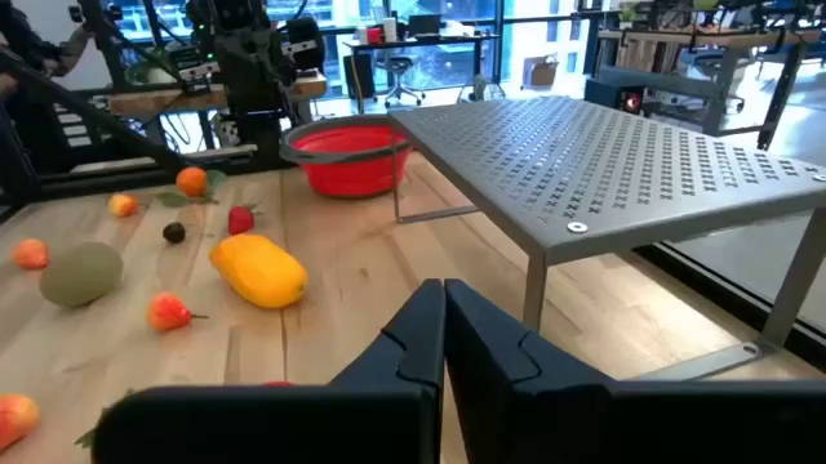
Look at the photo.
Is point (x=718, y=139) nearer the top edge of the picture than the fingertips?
Yes.
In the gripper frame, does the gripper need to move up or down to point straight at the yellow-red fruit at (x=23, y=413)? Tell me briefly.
It's down.
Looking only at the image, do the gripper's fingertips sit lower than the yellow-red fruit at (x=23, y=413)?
No.
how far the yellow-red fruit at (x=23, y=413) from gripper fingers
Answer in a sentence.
The yellow-red fruit at (x=23, y=413) lies roughly 318 mm from the fingertips.
